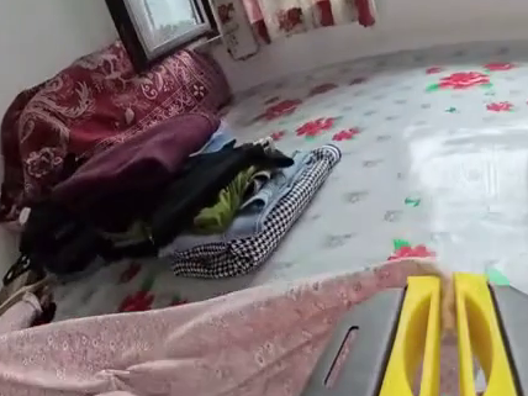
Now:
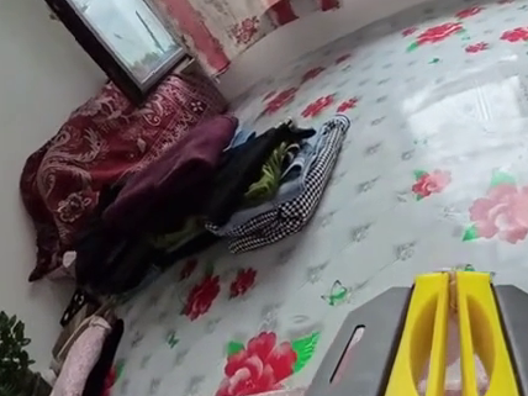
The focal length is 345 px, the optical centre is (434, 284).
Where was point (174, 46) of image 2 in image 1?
[197, 20]
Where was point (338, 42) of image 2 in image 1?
[359, 62]
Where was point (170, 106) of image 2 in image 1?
[172, 83]
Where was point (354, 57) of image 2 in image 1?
[369, 83]
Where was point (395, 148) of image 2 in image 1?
[381, 202]
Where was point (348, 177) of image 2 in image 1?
[320, 222]
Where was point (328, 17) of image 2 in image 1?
[360, 33]
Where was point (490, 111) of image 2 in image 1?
[498, 186]
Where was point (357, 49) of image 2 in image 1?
[374, 75]
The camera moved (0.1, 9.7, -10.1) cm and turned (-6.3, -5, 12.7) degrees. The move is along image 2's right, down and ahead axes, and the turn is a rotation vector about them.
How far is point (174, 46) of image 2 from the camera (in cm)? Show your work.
Match in image 1: (197, 20)
Lens distortion: too large to triangulate
Depth by eye: about 129.0 cm
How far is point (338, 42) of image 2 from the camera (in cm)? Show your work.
Match in image 1: (359, 62)
Lens distortion: too large to triangulate
Depth by eye: about 133.9 cm
